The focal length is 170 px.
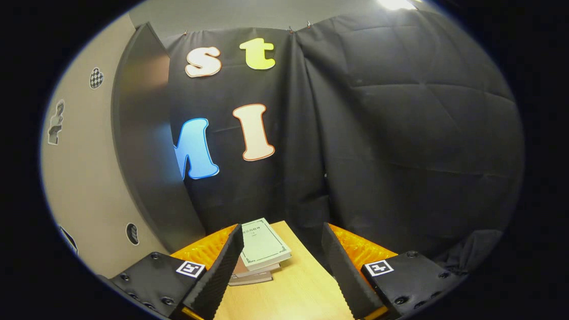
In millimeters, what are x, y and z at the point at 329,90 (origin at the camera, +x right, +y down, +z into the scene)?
(243, -423, 772)

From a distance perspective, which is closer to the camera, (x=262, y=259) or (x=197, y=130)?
(x=262, y=259)

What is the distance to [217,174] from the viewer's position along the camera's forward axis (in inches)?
29.43

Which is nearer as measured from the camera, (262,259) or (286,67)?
(262,259)

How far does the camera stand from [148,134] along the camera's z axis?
30.3 cm

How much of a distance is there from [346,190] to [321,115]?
1.561 ft

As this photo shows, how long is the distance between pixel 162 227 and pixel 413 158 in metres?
0.87

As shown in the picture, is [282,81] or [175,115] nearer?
[175,115]

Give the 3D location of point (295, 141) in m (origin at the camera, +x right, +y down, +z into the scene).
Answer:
(0.062, -0.115, 0.872)

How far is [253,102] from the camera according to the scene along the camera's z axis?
792mm

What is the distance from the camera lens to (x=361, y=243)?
0.328 ft

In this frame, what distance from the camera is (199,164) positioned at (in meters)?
0.68

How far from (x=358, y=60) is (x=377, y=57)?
103mm

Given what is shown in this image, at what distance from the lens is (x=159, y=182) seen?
331mm

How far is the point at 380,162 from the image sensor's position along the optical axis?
0.65 m

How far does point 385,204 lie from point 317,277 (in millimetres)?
485

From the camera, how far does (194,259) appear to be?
7.6cm
